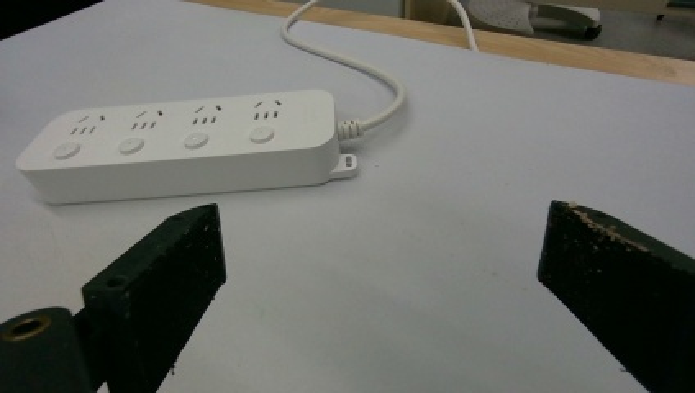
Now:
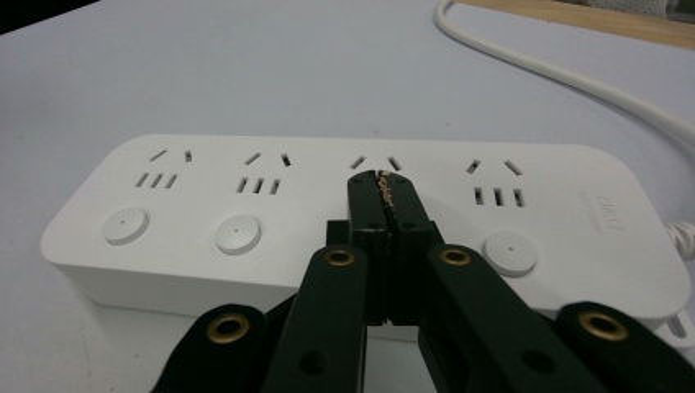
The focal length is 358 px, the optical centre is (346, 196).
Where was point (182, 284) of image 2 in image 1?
[103, 171]
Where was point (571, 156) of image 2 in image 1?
[308, 95]
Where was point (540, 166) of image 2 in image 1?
[291, 100]
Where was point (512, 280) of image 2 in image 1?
[260, 144]
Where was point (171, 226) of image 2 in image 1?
[94, 147]
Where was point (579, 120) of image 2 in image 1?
[351, 85]
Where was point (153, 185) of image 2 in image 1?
[81, 133]
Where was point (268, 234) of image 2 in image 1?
[147, 143]
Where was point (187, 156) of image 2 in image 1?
[101, 117]
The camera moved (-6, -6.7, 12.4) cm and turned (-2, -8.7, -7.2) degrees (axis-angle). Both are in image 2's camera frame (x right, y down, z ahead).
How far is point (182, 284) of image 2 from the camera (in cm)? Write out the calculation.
In image 1: (103, 171)
Lens distortion: small
Without the rotation = (103, 171) rotated by (2, 8.7, 7.2) degrees = (180, 136)
Shift in y = 136 − 284 = -148 px
Pixels from centre = 136 − 196 = -60 px
Depth = (focal length × move down − pixels from centre × move ahead) / shift = (358 × (-6.7) − (-60) × 12.4) / (-148) = (-2398.6 − (-744)) / (-148) = -1654.6 / (-148) = 11.2 cm
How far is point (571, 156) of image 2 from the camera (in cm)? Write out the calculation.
In image 1: (308, 95)
Lens distortion: small
Without the rotation = (308, 95) rotated by (2, 8.7, 7.2) degrees = (376, 81)
Shift in x = 376 − 571 = -195 px
Pixels from centre = 376 − 346 = 30 px
Depth = (focal length × move right − pixels from centre × move ahead) / shift = (358 × (-6) − 30 × 12.4) / (-195) = (-2148 − 372) / (-195) = -2520 / (-195) = 12.9 cm
